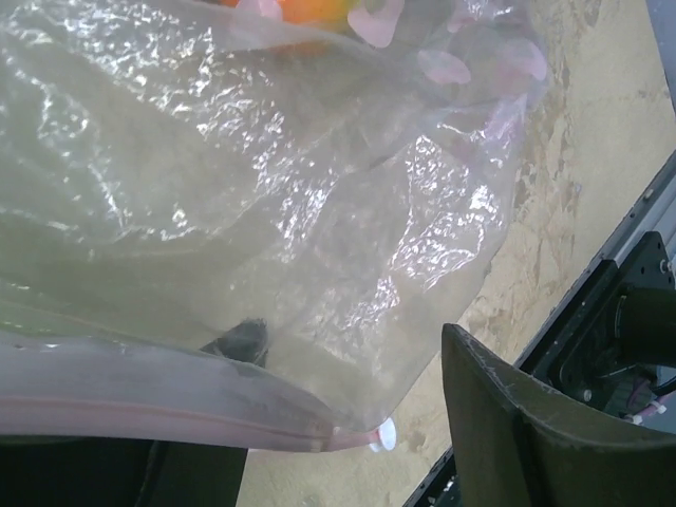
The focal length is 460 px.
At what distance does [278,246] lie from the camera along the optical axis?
217 millimetres

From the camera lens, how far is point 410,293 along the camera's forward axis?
25.6 centimetres

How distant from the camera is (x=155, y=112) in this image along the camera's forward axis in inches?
7.67

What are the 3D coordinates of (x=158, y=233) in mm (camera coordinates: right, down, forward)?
(-72, -8, 190)

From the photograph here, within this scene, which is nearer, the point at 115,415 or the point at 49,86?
the point at 115,415

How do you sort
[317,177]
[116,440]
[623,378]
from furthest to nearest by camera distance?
[623,378] → [317,177] → [116,440]

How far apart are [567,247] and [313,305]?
0.235 meters

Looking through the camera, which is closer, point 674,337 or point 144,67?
point 144,67

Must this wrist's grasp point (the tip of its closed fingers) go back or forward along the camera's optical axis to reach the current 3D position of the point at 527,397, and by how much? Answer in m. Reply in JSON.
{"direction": "back", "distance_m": 0.066}

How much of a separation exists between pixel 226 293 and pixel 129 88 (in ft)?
0.301

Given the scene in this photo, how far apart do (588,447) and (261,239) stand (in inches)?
7.12

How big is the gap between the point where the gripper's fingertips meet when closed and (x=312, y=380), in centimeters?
8.5

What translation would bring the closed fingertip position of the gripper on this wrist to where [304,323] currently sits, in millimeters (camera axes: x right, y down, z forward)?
(-21, 9, 74)

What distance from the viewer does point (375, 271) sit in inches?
9.56

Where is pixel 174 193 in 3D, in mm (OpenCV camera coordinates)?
(-67, -25, 195)

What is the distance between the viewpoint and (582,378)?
34.0 cm

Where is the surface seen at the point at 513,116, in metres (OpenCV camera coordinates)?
(0.120, -0.093, 0.301)

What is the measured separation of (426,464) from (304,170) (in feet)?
0.622

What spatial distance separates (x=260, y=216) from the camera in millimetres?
213

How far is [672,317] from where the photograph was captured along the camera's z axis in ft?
1.053

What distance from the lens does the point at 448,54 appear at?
0.881 feet

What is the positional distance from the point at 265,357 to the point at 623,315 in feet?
0.987

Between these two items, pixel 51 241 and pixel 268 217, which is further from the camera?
pixel 268 217

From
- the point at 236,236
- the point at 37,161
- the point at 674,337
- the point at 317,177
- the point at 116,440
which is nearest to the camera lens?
the point at 116,440

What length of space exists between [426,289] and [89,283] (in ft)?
0.552

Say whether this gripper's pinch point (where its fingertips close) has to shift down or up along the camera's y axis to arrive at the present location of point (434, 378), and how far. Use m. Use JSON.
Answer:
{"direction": "down", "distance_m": 0.052}

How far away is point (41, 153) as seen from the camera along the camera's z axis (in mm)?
173
